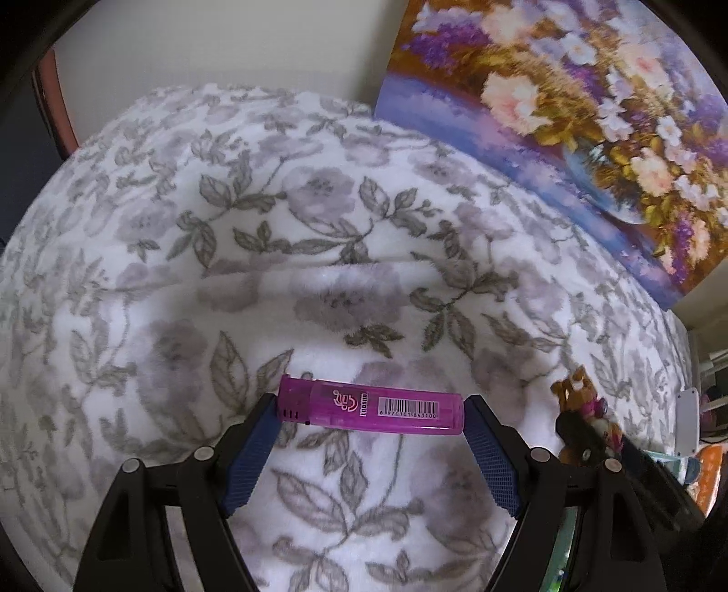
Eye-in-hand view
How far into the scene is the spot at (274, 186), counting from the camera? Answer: approx. 0.213 metres
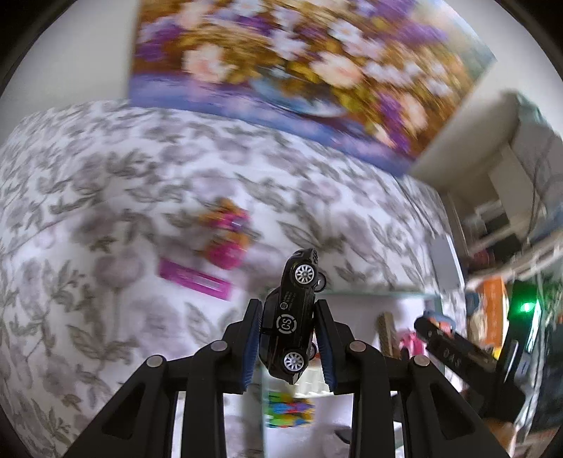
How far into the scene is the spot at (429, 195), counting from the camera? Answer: approx. 0.449 metres
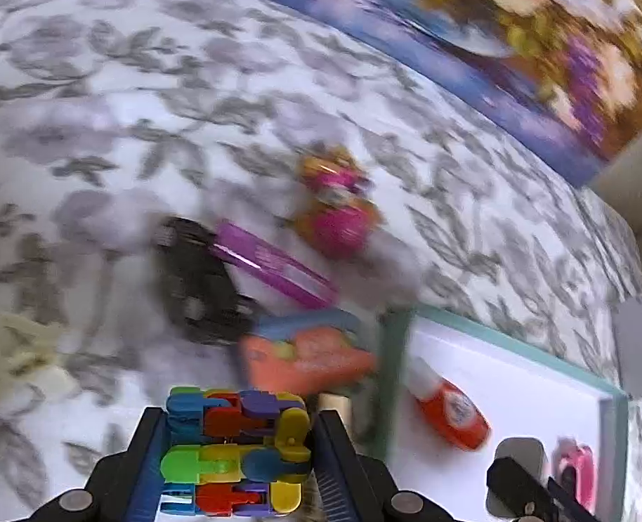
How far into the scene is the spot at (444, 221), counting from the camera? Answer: approx. 0.325 metres
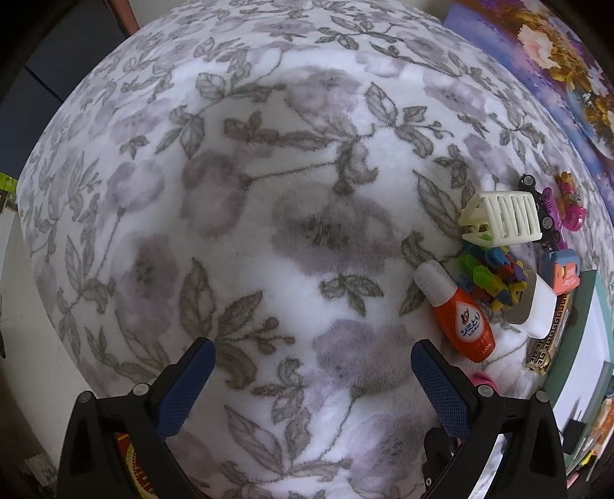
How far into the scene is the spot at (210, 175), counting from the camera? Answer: approx. 0.133 metres
